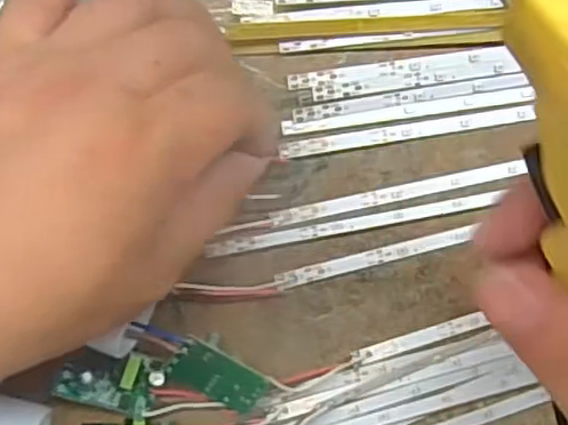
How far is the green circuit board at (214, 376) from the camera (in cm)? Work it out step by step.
Endpoints: (170, 356), (271, 397)
Real span ≈ 4.0 cm
Apparent span = √((271 − 170)² + (397 − 356)²) = 109 px
Focal length ≈ 730 px
Distance from the camera = focal length × real span / apparent span = 730 × 4.0 / 109 = 26.8 cm
